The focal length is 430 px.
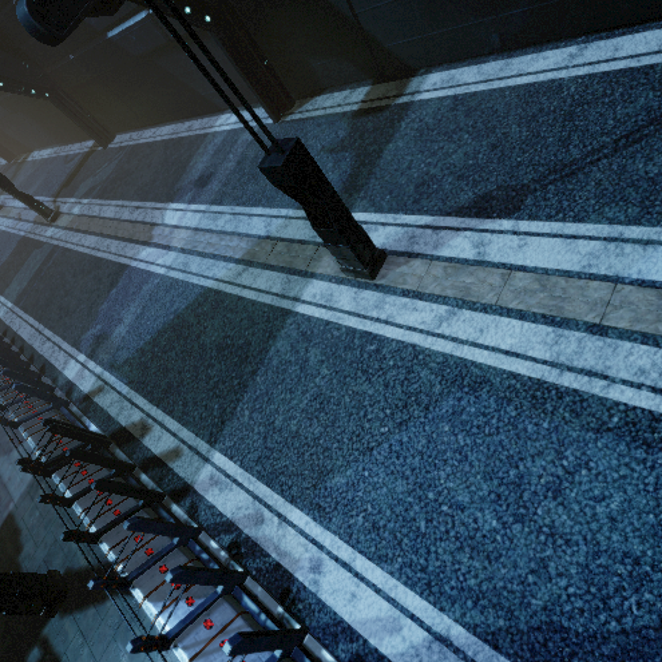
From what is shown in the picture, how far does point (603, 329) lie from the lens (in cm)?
490

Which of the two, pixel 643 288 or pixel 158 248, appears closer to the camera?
pixel 643 288

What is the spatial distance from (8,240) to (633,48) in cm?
2543

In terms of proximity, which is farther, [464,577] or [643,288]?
[643,288]

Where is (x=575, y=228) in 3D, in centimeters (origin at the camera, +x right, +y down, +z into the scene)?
(322, -133, 572)

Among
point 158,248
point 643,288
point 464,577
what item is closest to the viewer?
point 464,577

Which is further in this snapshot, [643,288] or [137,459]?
[137,459]

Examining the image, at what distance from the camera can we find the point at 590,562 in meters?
3.86

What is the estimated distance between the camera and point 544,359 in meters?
5.06

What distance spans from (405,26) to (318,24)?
6.83 feet

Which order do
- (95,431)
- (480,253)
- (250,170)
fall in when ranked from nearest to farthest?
1. (480,253)
2. (95,431)
3. (250,170)

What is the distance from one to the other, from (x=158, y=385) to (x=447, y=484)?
651 centimetres

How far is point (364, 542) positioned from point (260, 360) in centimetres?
375

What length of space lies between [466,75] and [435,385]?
6411 millimetres

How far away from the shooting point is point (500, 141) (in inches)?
284

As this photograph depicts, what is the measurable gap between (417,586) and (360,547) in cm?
83

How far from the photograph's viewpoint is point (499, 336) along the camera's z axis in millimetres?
5511

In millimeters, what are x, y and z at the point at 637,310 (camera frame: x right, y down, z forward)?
(3421, -206, 4773)

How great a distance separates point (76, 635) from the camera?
6.77 m

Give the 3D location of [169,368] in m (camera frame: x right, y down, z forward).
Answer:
(-3.44, 0.83, 9.10)

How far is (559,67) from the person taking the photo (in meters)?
7.34

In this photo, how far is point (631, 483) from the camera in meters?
4.01

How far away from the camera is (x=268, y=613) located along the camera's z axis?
16.9 ft
